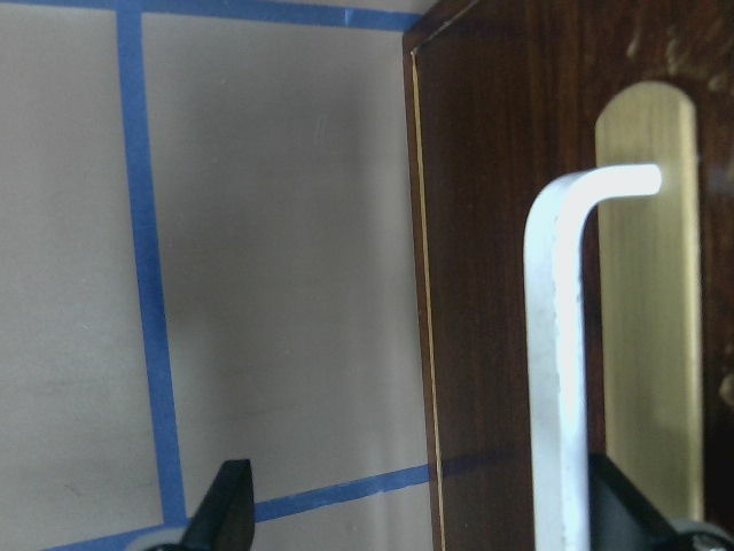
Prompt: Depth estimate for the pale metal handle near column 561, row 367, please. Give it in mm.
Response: 125 mm

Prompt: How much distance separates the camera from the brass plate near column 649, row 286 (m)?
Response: 0.133 m

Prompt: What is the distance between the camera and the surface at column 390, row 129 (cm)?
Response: 27.4 cm

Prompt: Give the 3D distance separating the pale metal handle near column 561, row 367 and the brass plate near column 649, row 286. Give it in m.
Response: 0.033 m

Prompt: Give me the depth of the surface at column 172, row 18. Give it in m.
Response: 0.236 m

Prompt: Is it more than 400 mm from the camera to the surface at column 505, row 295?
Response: nope

